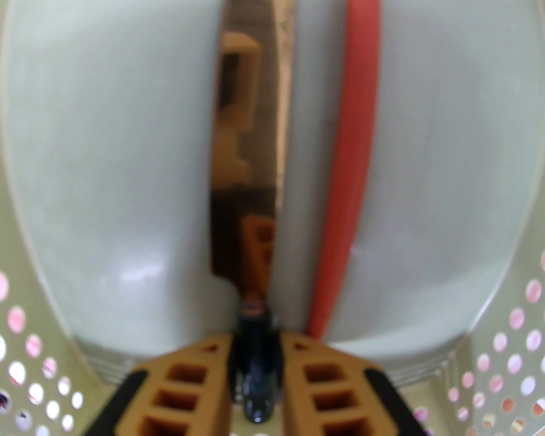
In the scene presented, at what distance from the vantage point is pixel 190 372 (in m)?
0.070

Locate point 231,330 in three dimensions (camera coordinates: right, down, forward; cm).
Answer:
(-0.8, 4.0, 8.5)

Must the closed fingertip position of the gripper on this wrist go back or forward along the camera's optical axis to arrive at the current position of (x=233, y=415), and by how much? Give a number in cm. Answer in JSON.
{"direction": "forward", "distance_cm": 1.7}

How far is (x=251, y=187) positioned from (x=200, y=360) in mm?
49

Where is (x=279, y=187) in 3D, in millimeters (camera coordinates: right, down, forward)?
(5, -4, 65)

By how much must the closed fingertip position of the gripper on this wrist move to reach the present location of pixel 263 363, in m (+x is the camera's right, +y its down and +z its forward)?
(0.000, 0.002, -0.009)

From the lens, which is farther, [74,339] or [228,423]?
[74,339]

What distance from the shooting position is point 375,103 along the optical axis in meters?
0.053

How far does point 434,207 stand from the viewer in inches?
2.66

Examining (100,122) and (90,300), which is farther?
(90,300)

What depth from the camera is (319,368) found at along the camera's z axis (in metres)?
0.069

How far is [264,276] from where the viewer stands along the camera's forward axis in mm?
75

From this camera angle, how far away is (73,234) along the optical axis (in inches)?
2.77

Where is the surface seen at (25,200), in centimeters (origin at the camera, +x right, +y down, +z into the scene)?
(-7.2, -0.2, 6.5)

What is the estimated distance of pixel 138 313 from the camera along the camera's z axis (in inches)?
3.24

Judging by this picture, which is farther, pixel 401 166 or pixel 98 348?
pixel 98 348

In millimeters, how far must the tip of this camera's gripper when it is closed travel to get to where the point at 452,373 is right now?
112

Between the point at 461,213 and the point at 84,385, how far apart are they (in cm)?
17.3

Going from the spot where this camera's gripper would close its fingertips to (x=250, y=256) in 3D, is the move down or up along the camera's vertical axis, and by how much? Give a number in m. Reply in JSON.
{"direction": "up", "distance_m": 0.036}

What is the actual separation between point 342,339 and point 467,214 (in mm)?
60

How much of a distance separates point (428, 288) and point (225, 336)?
70mm

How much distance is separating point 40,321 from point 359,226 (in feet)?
0.382

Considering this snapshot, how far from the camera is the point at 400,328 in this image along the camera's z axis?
0.088 m

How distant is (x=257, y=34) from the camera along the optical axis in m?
0.050
